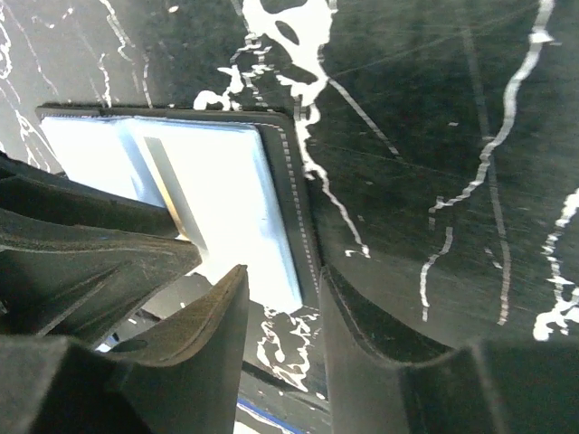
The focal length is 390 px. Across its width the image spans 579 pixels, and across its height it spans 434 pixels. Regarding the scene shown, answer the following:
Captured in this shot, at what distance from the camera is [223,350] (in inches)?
4.02

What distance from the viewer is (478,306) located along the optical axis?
0.147 m

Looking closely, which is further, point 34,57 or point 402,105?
point 34,57

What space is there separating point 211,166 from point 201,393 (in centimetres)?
9.6

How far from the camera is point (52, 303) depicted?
0.485 ft

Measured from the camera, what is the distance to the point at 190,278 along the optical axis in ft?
0.826

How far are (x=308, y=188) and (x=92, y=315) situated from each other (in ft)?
0.343

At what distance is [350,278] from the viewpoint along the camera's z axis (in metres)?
0.174

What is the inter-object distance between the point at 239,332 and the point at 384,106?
0.086 metres

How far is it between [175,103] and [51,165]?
0.451ft

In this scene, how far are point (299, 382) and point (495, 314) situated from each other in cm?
16.3

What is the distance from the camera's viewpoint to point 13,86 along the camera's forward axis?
21.0 cm

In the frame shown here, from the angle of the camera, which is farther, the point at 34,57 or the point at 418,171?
the point at 34,57

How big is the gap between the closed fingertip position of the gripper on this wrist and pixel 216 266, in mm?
59

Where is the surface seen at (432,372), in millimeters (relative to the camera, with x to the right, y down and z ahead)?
(15, 16, 41)

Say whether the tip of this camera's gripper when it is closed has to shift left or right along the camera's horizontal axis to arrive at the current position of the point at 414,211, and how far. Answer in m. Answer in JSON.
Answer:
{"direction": "right", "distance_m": 0.051}

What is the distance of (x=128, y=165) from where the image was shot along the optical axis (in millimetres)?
186

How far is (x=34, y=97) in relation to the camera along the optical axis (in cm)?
20.6

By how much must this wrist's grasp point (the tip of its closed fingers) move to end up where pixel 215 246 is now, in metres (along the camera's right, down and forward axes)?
(-0.027, -0.005, 0.039)

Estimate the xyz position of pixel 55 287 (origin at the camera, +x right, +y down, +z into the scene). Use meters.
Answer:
(-0.089, 0.027, 0.148)

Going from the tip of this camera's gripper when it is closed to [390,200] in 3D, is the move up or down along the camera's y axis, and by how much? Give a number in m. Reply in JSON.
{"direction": "up", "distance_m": 0.025}

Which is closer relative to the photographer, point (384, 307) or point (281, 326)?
point (384, 307)

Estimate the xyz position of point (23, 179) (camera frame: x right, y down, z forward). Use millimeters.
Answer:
(-104, -15, 152)

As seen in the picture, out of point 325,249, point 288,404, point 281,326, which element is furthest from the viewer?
point 288,404

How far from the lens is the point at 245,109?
142mm

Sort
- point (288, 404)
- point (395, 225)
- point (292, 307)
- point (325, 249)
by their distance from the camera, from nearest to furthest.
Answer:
1. point (395, 225)
2. point (325, 249)
3. point (292, 307)
4. point (288, 404)

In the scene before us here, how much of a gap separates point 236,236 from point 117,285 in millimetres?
54
